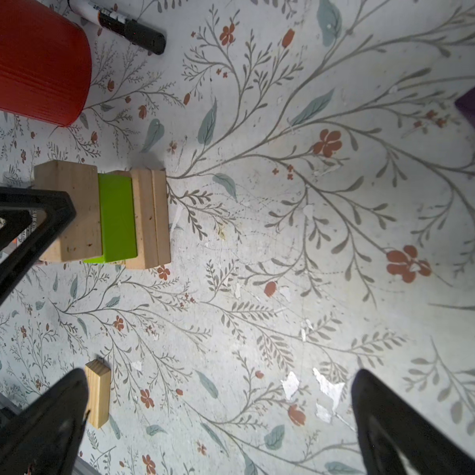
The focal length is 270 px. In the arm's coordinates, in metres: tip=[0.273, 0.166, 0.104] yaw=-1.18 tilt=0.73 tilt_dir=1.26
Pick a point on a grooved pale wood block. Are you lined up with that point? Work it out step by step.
Grooved pale wood block: at (158, 173)
Spot straight below the gripper: (299, 311)
Gap right in the image ~ -0.115 m
Gap up in the image ~ 0.093 m
Image right, in the arm's axes = (cos(yaw), sin(yaw)) = (cos(-1.18), sin(-1.18)) = (0.381, -0.925)
Image up, in the arm's axes = (-sin(yaw), cos(yaw)) = (0.925, 0.381)
Move = gap right * image right + gap up * image up = -0.115 * (0.381, -0.925) + 0.093 * (0.925, 0.381) = (0.042, 0.142) m
Goal = tip + move = (0.273, 0.166) + (0.042, 0.142) = (0.315, 0.308) m
Length of the move = sqrt(0.042**2 + 0.142**2) = 0.148 m
Lined up (within 0.02 m)? 0.148 >= 0.02, so no
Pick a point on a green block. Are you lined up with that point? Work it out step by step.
Green block: at (116, 193)
Spot straight below the gripper: (299, 311)
Gap right in the image ~ -0.123 m
Gap up in the image ~ 0.074 m
Image right, in the arm's axes = (cos(yaw), sin(yaw)) = (cos(-1.18), sin(-1.18)) = (0.381, -0.925)
Image up, in the arm's axes = (-sin(yaw), cos(yaw)) = (0.925, 0.381)
Move = gap right * image right + gap up * image up = -0.123 * (0.381, -0.925) + 0.074 * (0.925, 0.381) = (0.022, 0.142) m
Goal = tip + move = (0.273, 0.166) + (0.022, 0.142) = (0.295, 0.308) m
Length of the move = sqrt(0.022**2 + 0.142**2) = 0.144 m
Lined up (within 0.02 m)? 0.144 >= 0.02, so no
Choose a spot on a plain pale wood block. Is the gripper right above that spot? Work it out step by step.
Plain pale wood block: at (97, 371)
Spot straight below the gripper: (299, 311)
Gap right in the image ~ -0.215 m
Gap up in the image ~ -0.095 m
Image right, in the arm's axes = (cos(yaw), sin(yaw)) = (cos(-1.18), sin(-1.18)) = (0.381, -0.925)
Image up, in the arm's axes = (-sin(yaw), cos(yaw)) = (0.925, 0.381)
Move = gap right * image right + gap up * image up = -0.215 * (0.381, -0.925) + (-0.095) * (0.925, 0.381) = (-0.170, 0.163) m
Goal = tip + move = (0.273, 0.166) + (-0.170, 0.163) = (0.103, 0.329) m
Length of the move = sqrt((-0.170)**2 + 0.163**2) = 0.236 m
Lined up (within 0.02 m)? 0.236 >= 0.02, so no
